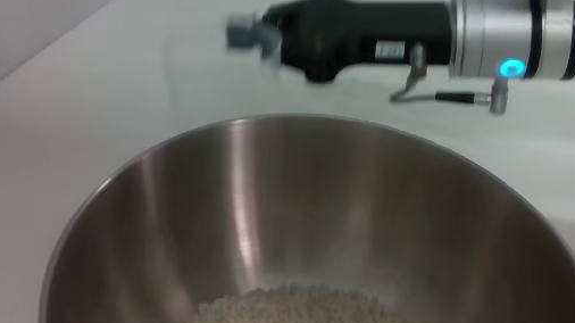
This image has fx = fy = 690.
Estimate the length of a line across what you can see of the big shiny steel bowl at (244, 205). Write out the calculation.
Actual size ≈ 21.2 cm
Edges: (67, 227), (550, 227)
Apparent size = 550 − 67 = 483 px
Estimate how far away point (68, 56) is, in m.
0.596
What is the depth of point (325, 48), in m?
0.418
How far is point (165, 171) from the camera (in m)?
0.346
